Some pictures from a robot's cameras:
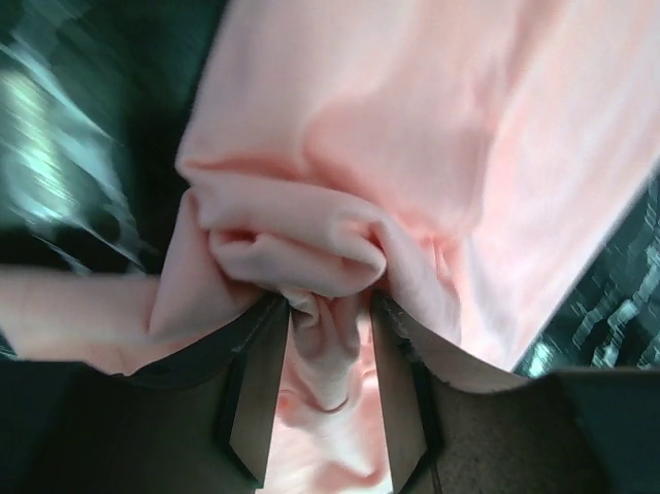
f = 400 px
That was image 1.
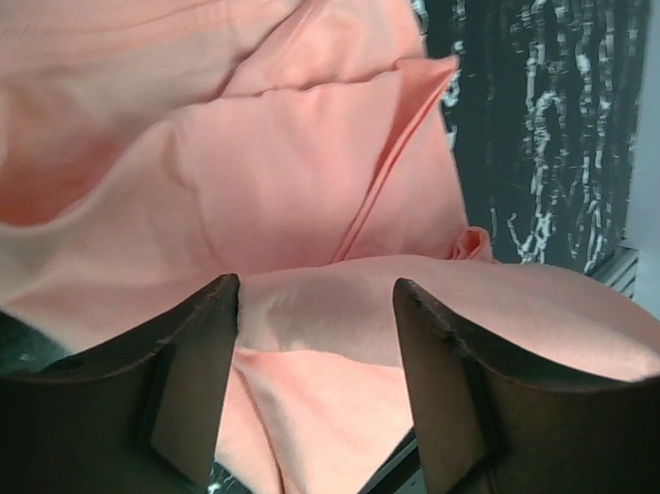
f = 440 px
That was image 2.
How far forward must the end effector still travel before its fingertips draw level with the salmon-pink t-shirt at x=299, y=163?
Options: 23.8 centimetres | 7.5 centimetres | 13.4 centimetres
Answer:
7.5 centimetres
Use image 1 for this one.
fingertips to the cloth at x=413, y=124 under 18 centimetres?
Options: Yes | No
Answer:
Yes
